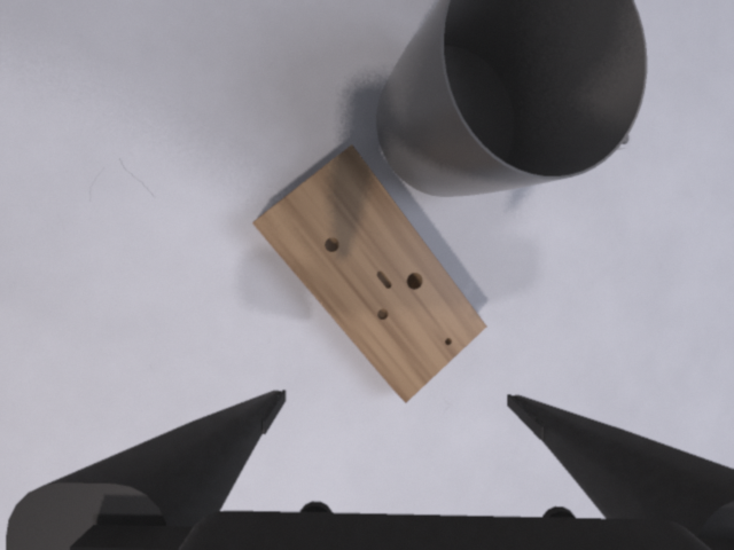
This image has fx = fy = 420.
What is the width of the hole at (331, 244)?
0.008 m
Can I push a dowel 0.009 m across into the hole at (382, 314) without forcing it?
no
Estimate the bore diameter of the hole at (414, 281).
0.009 m
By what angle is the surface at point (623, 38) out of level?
90°
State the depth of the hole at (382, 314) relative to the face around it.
0.005 m
